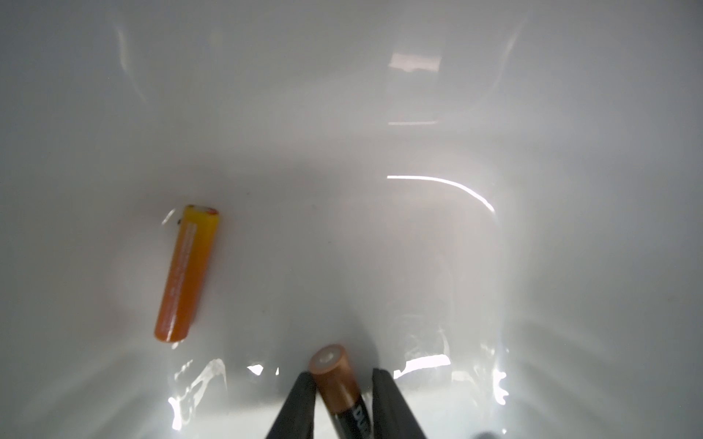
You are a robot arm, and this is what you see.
Is the tool tip closer to the orange battery at <199, 221> or the black copper-ended battery at <330, 368>?
=> the black copper-ended battery
